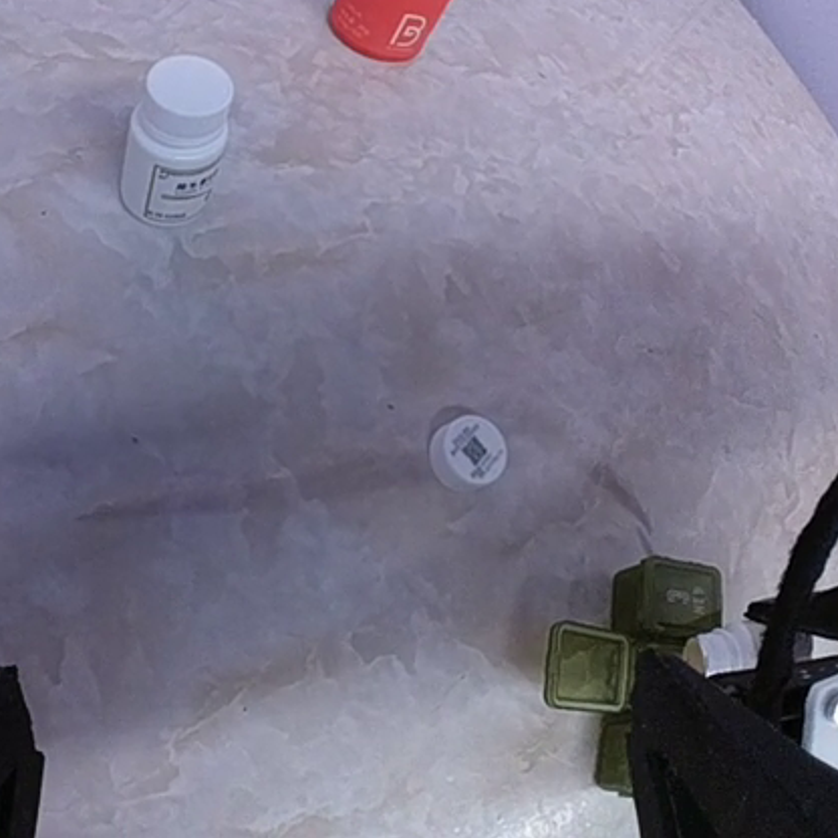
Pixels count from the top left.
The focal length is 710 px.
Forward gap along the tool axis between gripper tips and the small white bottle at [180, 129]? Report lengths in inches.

Something like 6.2 inches.

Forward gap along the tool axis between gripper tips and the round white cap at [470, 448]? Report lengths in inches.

Something like 5.6 inches.

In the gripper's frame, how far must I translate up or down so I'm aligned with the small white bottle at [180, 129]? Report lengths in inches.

Move 2.3 inches up.

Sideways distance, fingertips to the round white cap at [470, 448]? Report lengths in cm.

Around 5.1 centimeters to the right.

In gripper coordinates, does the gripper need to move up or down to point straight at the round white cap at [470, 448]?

It's down in the gripper's frame.

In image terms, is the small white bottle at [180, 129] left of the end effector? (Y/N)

Y

